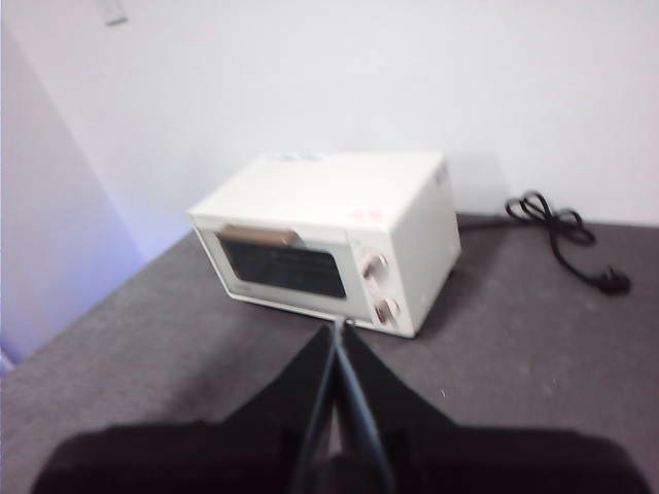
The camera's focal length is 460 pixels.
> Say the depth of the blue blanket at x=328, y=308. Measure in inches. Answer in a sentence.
I'd need a view that shows the blue blanket, and this one doesn't.
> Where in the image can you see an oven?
x=330, y=237
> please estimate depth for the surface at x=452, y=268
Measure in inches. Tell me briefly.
30 inches.
